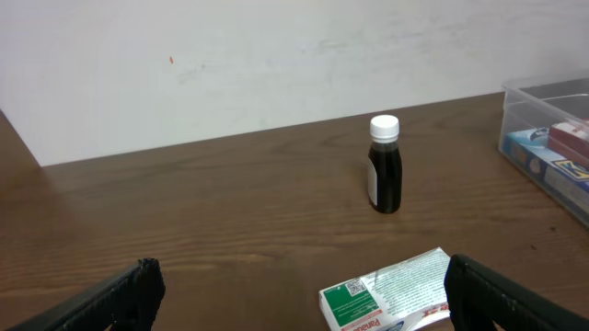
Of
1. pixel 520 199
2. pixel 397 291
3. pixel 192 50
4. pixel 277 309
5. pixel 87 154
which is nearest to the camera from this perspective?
pixel 397 291

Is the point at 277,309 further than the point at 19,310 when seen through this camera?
No

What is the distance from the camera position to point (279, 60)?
0.549 meters

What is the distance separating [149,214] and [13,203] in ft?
0.975

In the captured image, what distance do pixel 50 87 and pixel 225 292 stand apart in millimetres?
543

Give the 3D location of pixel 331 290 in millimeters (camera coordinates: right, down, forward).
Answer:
(30, 104, 250)

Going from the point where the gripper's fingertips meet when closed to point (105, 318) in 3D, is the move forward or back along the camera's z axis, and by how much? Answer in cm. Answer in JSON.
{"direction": "back", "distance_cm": 2.6}

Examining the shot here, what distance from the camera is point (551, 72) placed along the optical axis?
0.583 metres

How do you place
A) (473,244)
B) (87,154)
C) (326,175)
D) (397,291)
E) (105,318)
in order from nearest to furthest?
1. (105,318)
2. (397,291)
3. (473,244)
4. (326,175)
5. (87,154)

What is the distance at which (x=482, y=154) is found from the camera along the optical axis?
0.432 m

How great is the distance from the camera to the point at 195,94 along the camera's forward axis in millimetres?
574

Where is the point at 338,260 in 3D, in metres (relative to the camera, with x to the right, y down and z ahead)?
(0.043, 0.098, 0.310)

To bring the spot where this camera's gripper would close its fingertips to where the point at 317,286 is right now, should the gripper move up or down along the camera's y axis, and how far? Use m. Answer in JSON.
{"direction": "down", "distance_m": 0.082}

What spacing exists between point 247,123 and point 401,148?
305mm

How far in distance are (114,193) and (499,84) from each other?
745mm

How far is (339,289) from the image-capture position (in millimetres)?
249

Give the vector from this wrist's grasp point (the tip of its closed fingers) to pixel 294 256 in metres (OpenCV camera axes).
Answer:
(-0.002, 0.064, 0.229)

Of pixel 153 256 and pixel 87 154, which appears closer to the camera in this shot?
pixel 153 256

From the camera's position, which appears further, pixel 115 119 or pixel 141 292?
pixel 115 119

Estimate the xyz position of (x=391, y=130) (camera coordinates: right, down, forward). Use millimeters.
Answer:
(99, -38, 310)

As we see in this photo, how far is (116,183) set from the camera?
1.715 feet

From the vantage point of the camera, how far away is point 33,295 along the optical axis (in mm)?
331

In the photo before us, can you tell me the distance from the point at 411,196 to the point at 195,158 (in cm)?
38.5

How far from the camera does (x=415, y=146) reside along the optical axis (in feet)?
1.566

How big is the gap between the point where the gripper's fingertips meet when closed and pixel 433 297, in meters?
0.185

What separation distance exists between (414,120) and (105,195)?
557 mm

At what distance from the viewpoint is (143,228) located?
405mm
